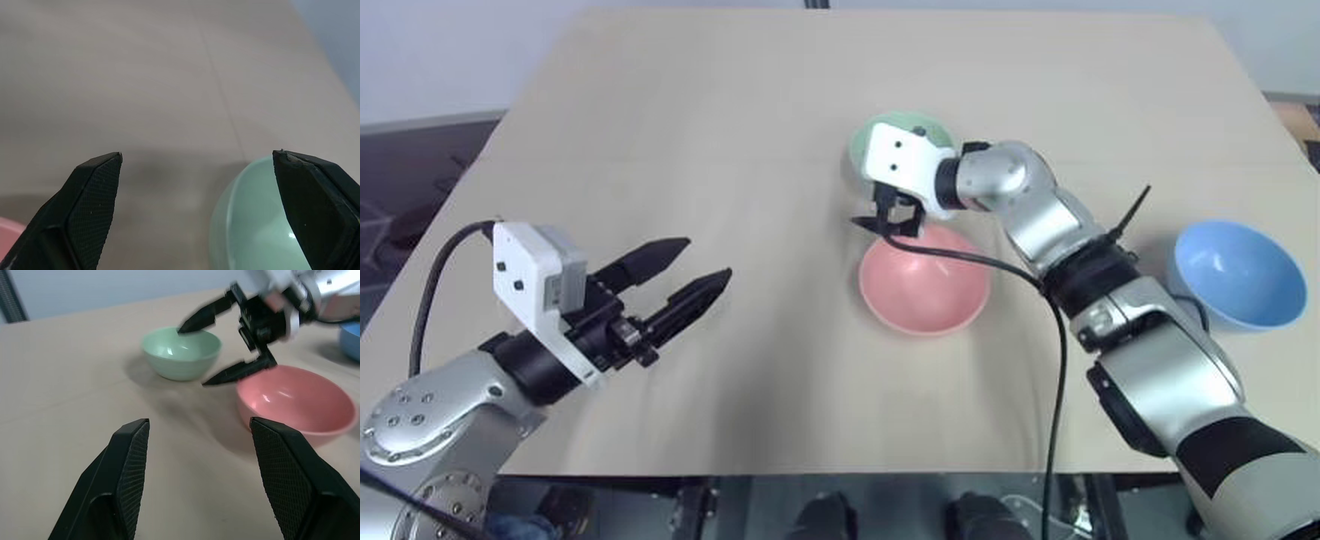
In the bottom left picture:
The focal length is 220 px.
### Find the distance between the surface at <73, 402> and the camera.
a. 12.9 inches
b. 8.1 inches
a.

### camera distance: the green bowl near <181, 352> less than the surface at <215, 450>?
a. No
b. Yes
a.

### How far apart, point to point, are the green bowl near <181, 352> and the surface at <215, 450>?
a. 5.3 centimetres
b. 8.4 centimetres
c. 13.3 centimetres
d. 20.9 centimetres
d.

